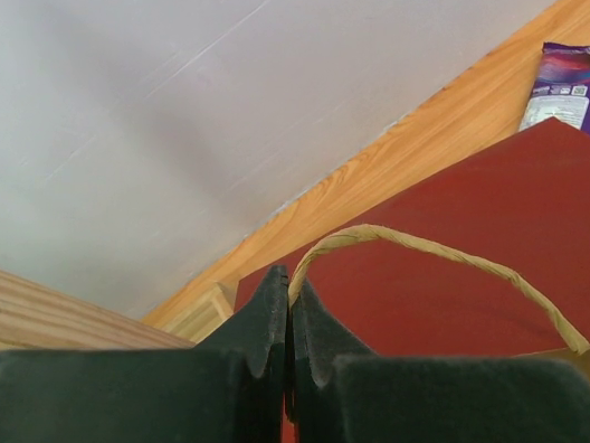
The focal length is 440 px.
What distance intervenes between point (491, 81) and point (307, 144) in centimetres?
23.4

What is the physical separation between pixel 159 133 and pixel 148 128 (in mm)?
13

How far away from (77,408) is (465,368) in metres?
0.029

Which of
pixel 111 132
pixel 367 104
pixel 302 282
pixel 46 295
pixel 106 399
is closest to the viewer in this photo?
pixel 106 399

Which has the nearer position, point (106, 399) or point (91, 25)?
point (106, 399)

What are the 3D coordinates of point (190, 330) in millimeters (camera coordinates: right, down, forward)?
(-119, 123, 492)

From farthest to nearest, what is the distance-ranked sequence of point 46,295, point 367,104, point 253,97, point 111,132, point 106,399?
point 367,104 > point 253,97 > point 111,132 > point 46,295 > point 106,399

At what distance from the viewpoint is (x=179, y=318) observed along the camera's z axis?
48.0cm

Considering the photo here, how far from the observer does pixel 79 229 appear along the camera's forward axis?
429 millimetres

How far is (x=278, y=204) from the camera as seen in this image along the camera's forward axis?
1.791ft

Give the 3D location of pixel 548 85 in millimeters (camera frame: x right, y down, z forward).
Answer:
(266, -143, 457)

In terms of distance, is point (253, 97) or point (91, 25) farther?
point (253, 97)

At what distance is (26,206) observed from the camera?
38.3 centimetres

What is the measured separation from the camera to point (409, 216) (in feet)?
1.184

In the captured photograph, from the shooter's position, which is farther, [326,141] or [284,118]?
[326,141]

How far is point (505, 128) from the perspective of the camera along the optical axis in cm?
48.5

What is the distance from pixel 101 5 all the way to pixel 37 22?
44 mm

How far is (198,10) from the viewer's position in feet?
1.117

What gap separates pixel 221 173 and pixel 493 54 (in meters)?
0.363

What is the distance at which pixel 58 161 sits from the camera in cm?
37.0

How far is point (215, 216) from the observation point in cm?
50.6

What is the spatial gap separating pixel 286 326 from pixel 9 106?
12.93 inches

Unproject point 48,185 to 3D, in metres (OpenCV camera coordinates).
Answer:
(-0.217, -0.032, 0.379)
